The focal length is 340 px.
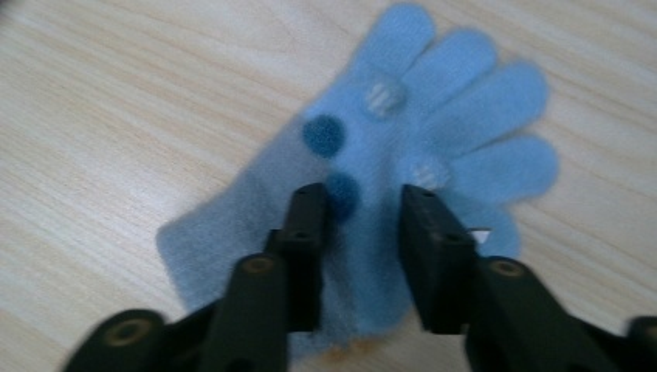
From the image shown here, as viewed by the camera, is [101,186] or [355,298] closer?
[355,298]

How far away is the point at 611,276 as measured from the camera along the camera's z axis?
10.7 centimetres

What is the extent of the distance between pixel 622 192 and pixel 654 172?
0.039 feet

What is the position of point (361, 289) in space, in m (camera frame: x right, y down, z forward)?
(0.009, 0.028, 0.090)

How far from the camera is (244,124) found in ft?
0.386

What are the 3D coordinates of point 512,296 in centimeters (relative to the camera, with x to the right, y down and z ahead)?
(3.1, 1.9, 5.7)

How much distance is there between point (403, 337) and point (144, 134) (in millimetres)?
114

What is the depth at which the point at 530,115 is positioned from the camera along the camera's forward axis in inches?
4.31

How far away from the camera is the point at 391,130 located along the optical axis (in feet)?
0.366

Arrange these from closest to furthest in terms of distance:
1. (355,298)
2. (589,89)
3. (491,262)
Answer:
(491,262), (355,298), (589,89)

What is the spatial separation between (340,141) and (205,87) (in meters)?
0.055

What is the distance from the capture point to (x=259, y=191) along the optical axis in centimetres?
9.7

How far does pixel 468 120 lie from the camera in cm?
11.0

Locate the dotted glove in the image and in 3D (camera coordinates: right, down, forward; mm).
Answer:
(372, 192), at (12, 2, 94)

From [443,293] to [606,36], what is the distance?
0.350ft

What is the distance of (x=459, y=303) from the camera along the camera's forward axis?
7.0 centimetres

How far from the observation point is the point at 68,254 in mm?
121

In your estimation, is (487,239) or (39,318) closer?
(487,239)
